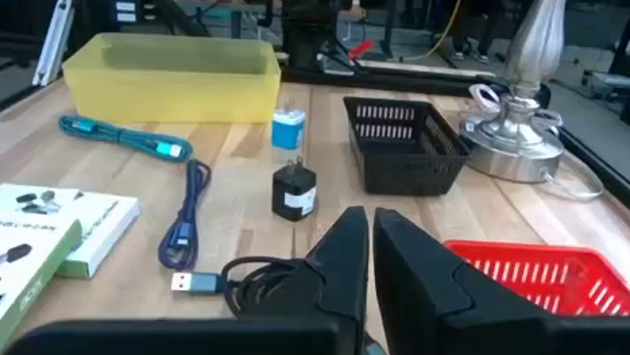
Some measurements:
<question>Going by depth from the camera, is the spot at (x=466, y=228) the nearer one relative to the spot at (x=103, y=20)? Answer yes or no.</question>
<answer>Yes</answer>
<question>Tell me if the spot at (x=224, y=51) is beyond 33 cm from the camera. Answer yes or no.</question>
<answer>Yes</answer>
<question>In this image, is the spot at (x=398, y=35) over 220 cm away from the camera? Answer yes or no.</question>
<answer>Yes</answer>
<question>Compare the spot at (x=627, y=165) with the spot at (x=267, y=223): which one is closer to the camera?</question>
<answer>The spot at (x=267, y=223)</answer>
<question>Is it more than 230 cm from the camera to the spot at (x=451, y=6)? Answer yes or no.</question>
<answer>Yes</answer>
